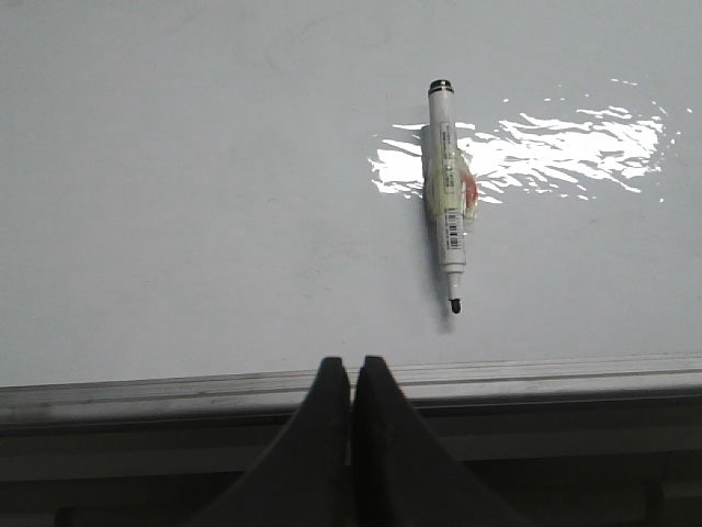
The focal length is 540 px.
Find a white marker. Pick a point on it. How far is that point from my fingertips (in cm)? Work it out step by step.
Where the fingertips would meet: pixel (349, 395), depth ≈ 11.6 cm
White marker: pixel (450, 183), depth ≈ 30.8 cm
Forward = object depth - fingertip depth = 30.8 - 11.6 = 19.2 cm
Right of the fingertips ≈ 5.7 cm
Down from the fingertips ≈ -6.6 cm
Distance = √(forward² + right² + down²) = √(19.2² + 5.7² + (-6.6)²) = 21.1 cm
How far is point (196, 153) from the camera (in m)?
0.342
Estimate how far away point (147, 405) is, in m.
0.287
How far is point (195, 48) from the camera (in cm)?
37.1
